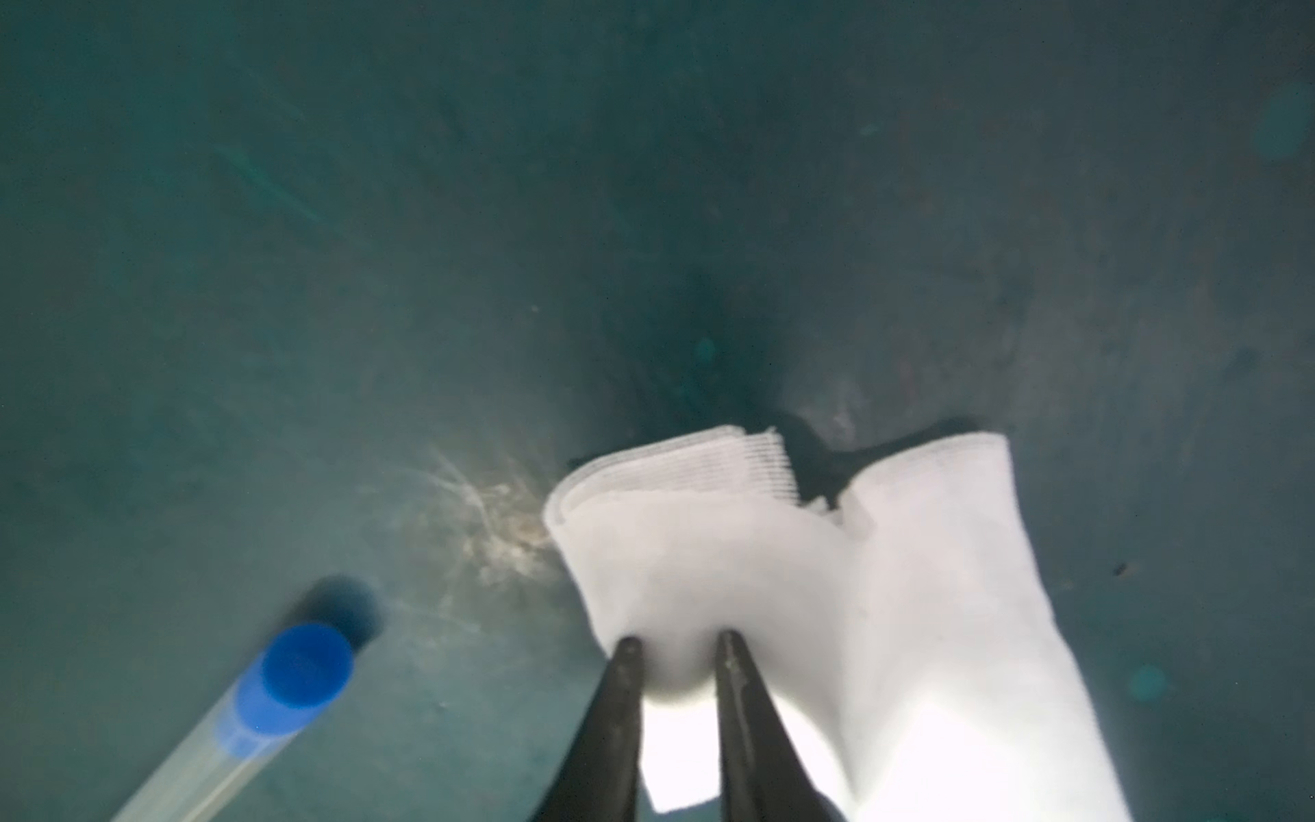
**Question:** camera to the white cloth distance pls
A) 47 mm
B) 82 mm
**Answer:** B)

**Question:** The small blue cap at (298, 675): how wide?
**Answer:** 15 mm.

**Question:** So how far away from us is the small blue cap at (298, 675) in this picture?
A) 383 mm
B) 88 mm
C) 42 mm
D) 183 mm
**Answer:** B)

